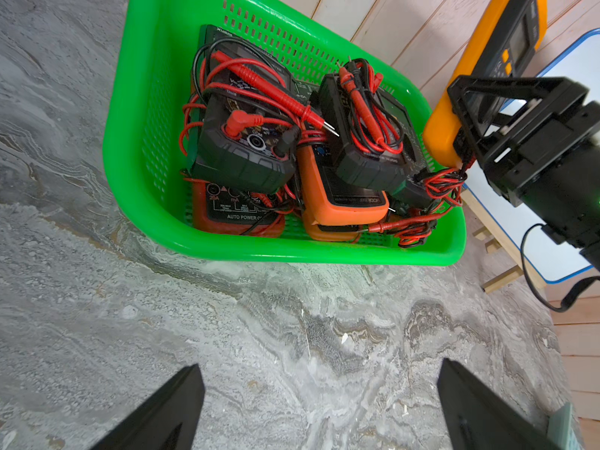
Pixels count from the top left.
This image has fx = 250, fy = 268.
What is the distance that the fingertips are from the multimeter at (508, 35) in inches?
About 11.5 inches from the multimeter at (508, 35).
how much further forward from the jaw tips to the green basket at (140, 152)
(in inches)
Close to 4.1 inches.
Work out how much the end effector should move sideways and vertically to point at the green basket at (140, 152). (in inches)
Roughly 4.6 inches left and 2.2 inches up.
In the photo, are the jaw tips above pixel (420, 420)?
Yes.
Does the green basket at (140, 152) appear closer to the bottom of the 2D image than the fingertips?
No.
